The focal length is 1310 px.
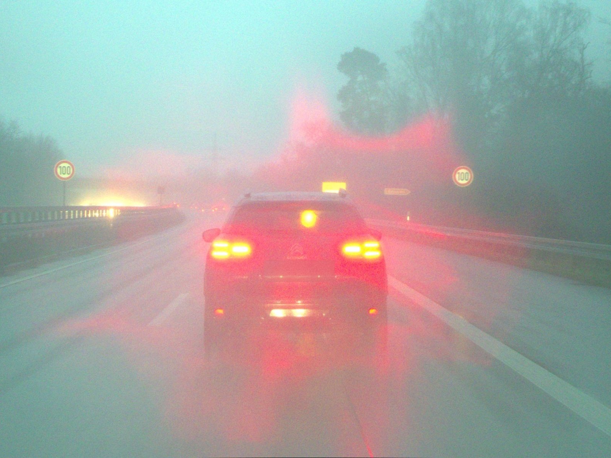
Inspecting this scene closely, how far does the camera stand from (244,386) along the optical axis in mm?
11369

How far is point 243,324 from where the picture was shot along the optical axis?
1154cm

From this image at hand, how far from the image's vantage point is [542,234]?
4759 cm

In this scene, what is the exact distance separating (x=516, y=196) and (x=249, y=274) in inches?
1457

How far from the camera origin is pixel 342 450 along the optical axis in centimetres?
1139

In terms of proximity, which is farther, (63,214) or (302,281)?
(63,214)

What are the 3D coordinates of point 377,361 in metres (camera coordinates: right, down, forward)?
(0.63, 1.16, 11.56)

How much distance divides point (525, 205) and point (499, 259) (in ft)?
7.20

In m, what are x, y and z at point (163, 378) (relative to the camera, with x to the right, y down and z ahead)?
(-1.25, 1.31, 11.55)

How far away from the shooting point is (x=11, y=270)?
47.1m

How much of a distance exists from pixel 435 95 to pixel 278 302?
122 ft

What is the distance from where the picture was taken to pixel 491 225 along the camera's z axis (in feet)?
157

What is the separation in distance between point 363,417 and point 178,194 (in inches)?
1455

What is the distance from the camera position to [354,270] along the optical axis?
37.9 feet

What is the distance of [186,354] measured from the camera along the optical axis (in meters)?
11.5

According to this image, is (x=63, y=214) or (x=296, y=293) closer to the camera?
(x=296, y=293)

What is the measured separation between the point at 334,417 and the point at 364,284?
118cm

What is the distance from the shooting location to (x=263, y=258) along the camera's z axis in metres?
11.5

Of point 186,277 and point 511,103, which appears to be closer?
point 186,277

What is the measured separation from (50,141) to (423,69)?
545 inches

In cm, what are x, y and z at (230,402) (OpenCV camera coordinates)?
(-66, 151, 1144)
